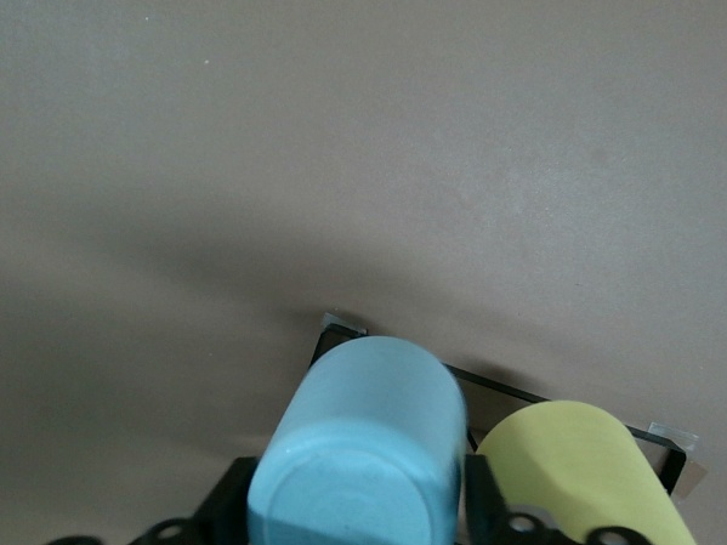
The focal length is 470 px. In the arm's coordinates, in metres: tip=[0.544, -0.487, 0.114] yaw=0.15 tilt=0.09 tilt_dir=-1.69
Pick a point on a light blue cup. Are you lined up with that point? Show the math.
Light blue cup: at (357, 482)
Spot straight below the gripper: (362, 474)
Gap right in the image ≈ 0.003 m
Gap up in the image ≈ 0.020 m
Image right, in the arm's axes = (cos(yaw), sin(yaw)) = (cos(0.15), sin(0.15)) = (0.989, 0.149)
Image up, in the arm's axes = (-sin(yaw), cos(yaw)) = (-0.149, 0.989)
Move = gap right × image right + gap up × image up = 0.003 × (0.989, 0.149) + 0.020 × (-0.149, 0.989) = (0.000, 0.020) m
Target = tip + move = (0.544, -0.487) + (0.000, 0.020) = (0.544, -0.467) m
Length of the move = √(0.000² + 0.020²) = 0.02000 m
Lined up (within 0.02 m)? 0.02000 ≥ 0.02, so no
